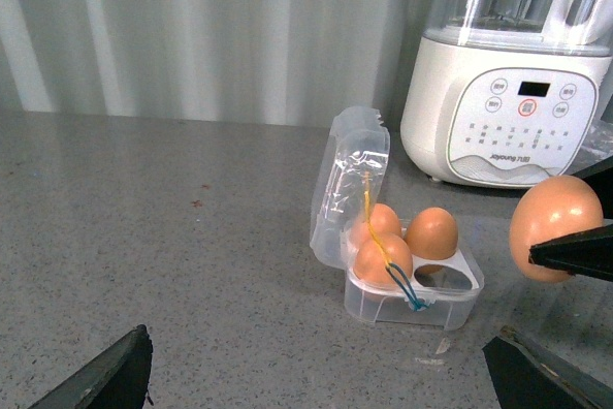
The off-center distance of the box seen at column 355, row 162 from the gripper centerline is 3.6 cm right.
The gap from the gripper tips to the egg seen at column 561, row 206 is around 18.1 cm.
Measured along the approach axis, the fingertips are short of the box seen at column 355, row 162 by 16.8 cm.
